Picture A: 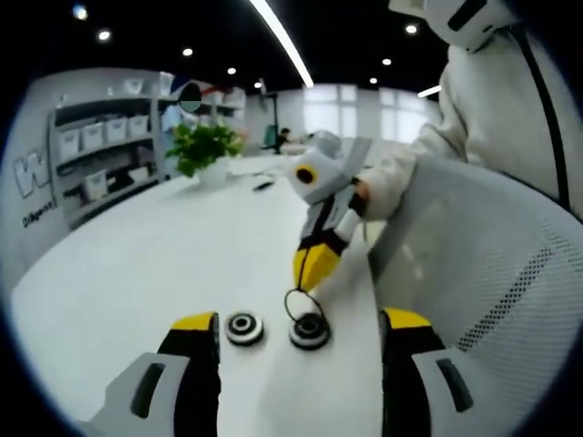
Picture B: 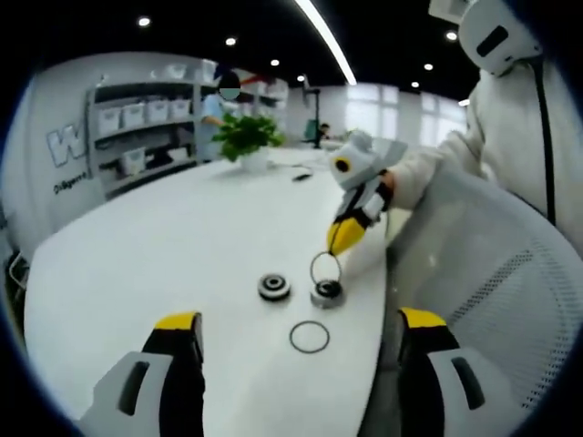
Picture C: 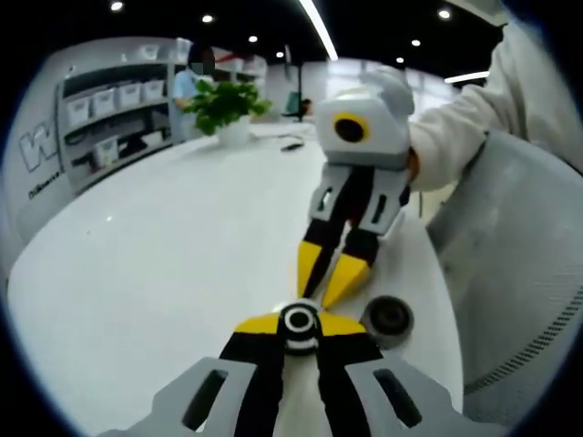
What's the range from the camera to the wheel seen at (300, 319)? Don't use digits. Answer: one hundred twenty millimetres
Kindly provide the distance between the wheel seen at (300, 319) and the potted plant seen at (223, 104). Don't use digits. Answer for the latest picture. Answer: seven hundred forty-nine millimetres
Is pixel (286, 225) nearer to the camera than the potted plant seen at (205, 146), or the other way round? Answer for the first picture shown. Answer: pixel (286, 225)
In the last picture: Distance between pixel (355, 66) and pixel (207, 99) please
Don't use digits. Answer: four thousand seven hundred sixty-six millimetres
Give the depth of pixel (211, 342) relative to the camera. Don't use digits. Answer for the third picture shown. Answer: one hundred sixteen millimetres
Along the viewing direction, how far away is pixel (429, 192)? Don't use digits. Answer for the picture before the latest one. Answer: two hundred eighty-seven millimetres
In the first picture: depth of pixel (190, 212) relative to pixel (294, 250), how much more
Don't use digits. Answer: one hundred ninety-nine millimetres
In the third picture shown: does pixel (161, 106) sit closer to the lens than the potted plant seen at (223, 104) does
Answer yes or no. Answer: no
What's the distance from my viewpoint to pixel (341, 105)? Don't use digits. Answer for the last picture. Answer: one hundred fifteen millimetres
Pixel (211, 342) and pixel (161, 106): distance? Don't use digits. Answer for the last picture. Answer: two thousand nine hundred fifteen millimetres
